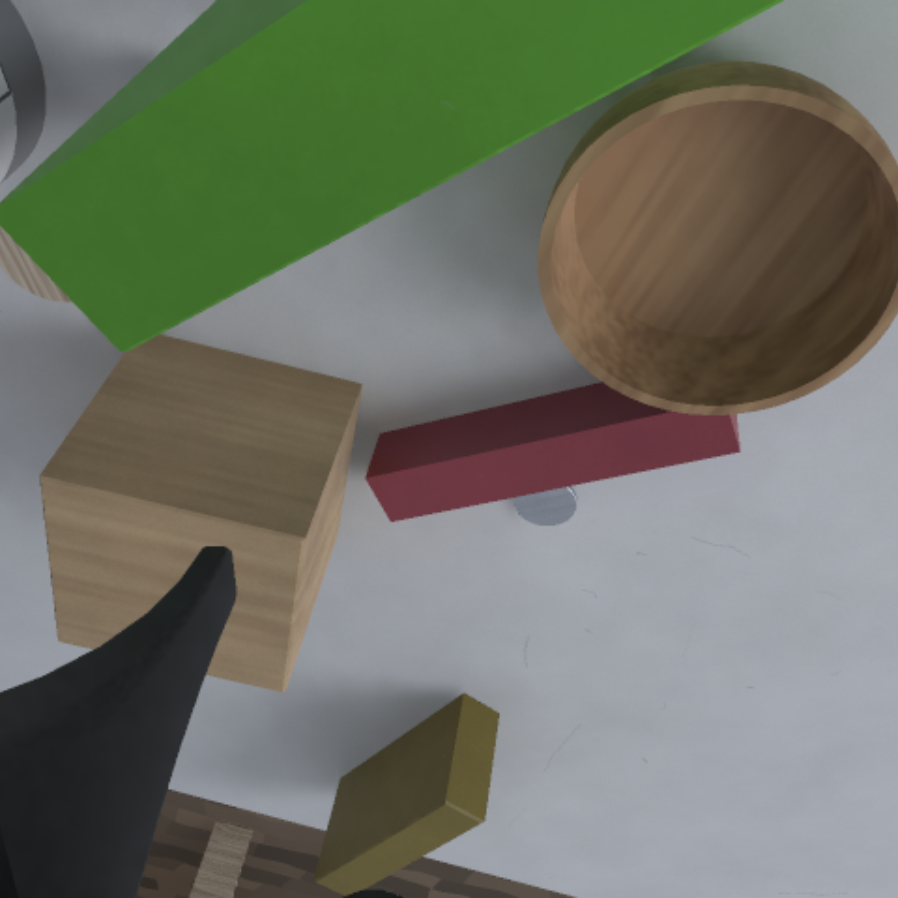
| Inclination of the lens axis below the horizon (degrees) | 49 |
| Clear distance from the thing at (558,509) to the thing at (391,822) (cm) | 9.2 |
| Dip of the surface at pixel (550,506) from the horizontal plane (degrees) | 0 |
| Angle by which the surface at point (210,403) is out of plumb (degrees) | 0 |
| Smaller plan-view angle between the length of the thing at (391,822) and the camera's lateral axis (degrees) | 53 |
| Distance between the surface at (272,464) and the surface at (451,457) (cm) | 4.8 |
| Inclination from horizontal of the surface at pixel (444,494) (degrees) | 0 |
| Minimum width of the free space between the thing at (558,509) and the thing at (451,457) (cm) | 1.0 |
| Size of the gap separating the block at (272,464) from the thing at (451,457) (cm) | 0.7 |
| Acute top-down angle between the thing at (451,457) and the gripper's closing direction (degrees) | 21 |
